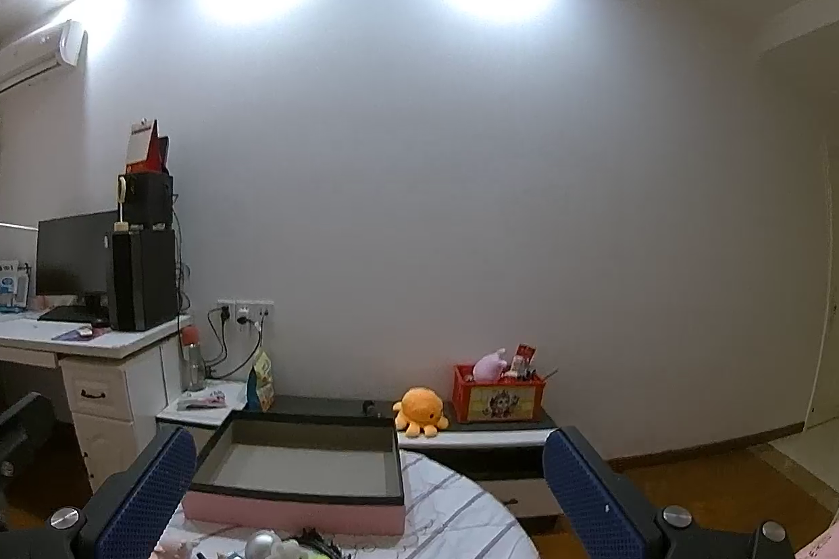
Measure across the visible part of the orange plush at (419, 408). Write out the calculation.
True size ≈ 16.4 cm
Edge pixels: (417, 387), (423, 434)
Size in the image = √((423 - 417)² + (434 - 387)²) = 47 px
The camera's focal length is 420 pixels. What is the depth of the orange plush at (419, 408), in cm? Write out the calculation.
Distance from the camera = focal length × true size / size in the image = 420 × 16.4 / 47 = 146.6 cm
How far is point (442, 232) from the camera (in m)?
1.59
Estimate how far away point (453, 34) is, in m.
1.45
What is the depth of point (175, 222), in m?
1.61
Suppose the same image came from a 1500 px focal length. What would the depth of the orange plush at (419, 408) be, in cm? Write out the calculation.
Distance from the camera = focal length × true size / size in the image = 1500 × 16.4 / 47 = 523.4 cm
